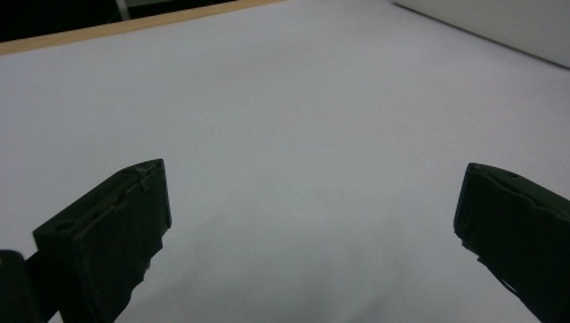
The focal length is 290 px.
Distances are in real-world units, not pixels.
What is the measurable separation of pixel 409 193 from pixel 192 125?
165 mm

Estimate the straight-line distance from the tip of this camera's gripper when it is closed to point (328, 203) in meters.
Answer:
0.071

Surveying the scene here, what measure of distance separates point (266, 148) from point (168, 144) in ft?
0.235

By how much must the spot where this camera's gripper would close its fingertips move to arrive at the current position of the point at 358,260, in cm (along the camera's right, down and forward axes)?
(2.9, 4.5, 4.1)

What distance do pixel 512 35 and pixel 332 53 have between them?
8.49 inches

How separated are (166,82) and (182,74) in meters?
0.019

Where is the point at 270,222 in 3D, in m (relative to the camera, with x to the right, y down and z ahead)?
(-0.008, 0.035, 0.169)

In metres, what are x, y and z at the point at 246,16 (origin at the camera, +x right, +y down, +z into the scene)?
(-0.052, -0.197, 0.394)

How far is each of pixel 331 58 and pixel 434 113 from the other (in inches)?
4.89

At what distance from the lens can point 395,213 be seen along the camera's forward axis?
0.177m

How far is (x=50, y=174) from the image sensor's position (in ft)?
0.620

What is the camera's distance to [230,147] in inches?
8.37

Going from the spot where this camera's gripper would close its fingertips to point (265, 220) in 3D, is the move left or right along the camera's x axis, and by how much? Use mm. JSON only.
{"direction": "left", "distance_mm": 21}

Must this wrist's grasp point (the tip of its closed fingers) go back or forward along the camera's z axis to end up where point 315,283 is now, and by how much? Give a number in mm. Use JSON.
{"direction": "forward", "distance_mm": 32}

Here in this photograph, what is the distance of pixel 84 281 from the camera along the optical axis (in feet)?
0.191

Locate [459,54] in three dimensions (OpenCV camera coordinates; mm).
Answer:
(200, -124, 333)

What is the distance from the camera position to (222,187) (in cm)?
18.6

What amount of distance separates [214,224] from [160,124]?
0.105m

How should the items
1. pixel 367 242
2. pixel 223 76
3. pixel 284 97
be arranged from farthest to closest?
1. pixel 223 76
2. pixel 284 97
3. pixel 367 242

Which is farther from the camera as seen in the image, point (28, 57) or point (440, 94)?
point (28, 57)

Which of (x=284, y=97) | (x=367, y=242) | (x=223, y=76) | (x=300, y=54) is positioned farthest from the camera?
(x=300, y=54)

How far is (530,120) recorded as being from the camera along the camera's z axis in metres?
0.250

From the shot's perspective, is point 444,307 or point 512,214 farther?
point 444,307

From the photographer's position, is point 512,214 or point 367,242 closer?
point 512,214

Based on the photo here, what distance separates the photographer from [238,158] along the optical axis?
0.672 feet

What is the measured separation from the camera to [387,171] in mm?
201

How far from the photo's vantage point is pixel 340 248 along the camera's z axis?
159mm
